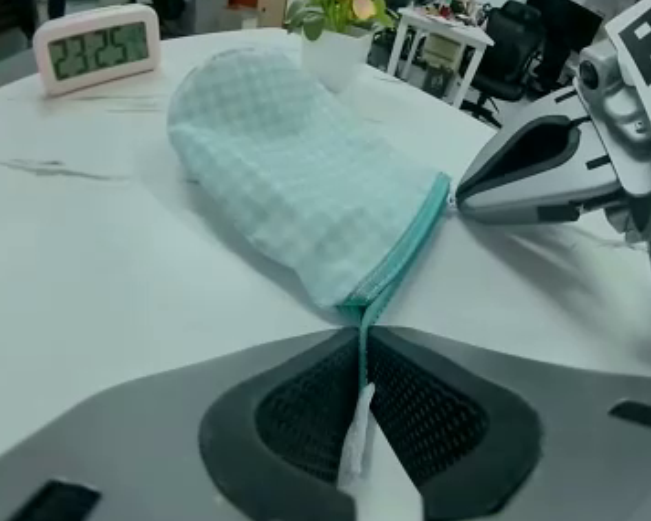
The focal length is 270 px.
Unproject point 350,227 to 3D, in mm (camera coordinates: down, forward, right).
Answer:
(-17, 140, 12)

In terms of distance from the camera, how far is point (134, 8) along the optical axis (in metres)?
0.191

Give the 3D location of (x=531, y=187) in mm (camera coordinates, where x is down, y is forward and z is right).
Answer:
(-37, 127, 117)

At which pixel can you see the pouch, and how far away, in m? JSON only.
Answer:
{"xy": [293, 176], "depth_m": 0.149}

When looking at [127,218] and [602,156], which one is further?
[127,218]

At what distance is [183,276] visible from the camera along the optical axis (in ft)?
0.445

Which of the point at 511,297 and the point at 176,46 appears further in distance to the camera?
the point at 176,46

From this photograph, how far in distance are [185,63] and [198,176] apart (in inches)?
10.05

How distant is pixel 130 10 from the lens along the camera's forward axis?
18.7 centimetres

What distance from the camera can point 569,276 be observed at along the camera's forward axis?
0.553ft

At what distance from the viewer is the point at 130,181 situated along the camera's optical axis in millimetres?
162

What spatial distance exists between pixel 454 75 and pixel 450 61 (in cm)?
25.2

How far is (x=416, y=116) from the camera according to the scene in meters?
0.273

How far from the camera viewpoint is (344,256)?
0.449 feet

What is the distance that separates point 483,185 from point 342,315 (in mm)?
121

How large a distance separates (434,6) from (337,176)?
2.284 m

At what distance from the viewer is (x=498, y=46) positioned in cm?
147.6

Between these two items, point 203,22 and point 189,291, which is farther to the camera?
point 203,22
